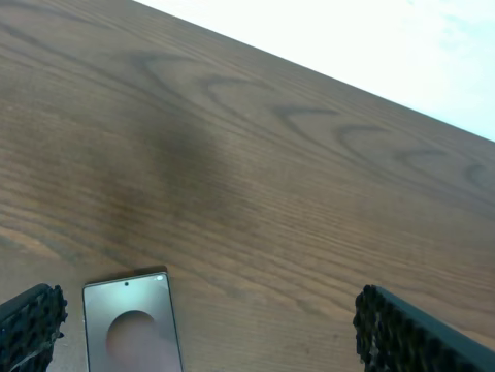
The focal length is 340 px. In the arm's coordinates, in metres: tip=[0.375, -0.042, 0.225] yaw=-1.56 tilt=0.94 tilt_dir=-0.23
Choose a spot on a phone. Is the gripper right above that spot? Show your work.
Phone: at (129, 311)
Going straight down, the gripper lands at: (126, 332)
Error right in the image ≈ 0.000 m
Error up in the image ≈ 0.017 m
Image right, in the arm's axes = (cos(yaw), sin(yaw)) = (cos(-1.56), sin(-1.56)) = (0.011, -1.000)
Image up, in the arm's axes = (-sin(yaw), cos(yaw)) = (1.000, 0.011)
Move = error right * image right + error up * image up = 0.000 * (0.011, -1.000) + 0.017 * (1.000, 0.011) = (0.017, 0.000) m
Target = tip + move = (0.375, -0.042) + (0.017, 0.000) = (0.392, -0.042) m
Length of the move = sqrt(0.017^2 + 0.000^2) = 0.017 m
Lined up (within 0.02 m)? 0.017 < 0.02, so yes
